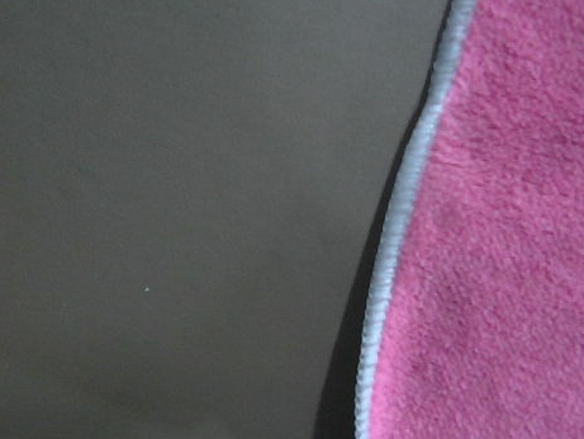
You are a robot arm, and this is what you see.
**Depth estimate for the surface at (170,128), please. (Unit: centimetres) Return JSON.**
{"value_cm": 16}

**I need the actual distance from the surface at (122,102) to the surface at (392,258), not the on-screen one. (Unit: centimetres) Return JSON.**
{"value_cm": 9}

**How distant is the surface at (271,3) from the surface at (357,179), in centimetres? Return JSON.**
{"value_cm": 5}

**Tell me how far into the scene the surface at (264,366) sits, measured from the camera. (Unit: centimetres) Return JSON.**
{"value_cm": 17}

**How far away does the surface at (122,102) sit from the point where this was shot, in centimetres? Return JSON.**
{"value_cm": 16}

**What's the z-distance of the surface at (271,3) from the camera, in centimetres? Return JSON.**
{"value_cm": 16}

